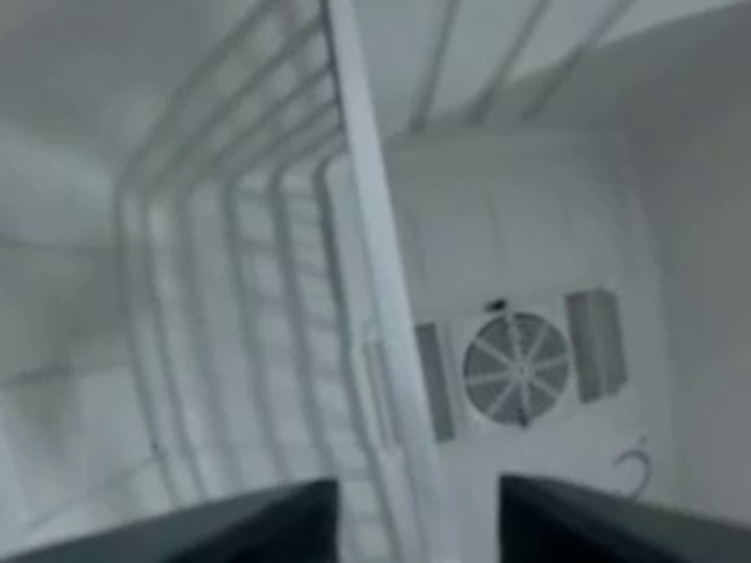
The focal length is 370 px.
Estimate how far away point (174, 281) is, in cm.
22.5
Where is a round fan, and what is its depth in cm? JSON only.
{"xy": [513, 369], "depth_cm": 25.1}
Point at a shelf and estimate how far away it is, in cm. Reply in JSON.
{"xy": [369, 383], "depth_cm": 24.2}
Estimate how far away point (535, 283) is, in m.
0.258
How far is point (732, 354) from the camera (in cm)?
19.8
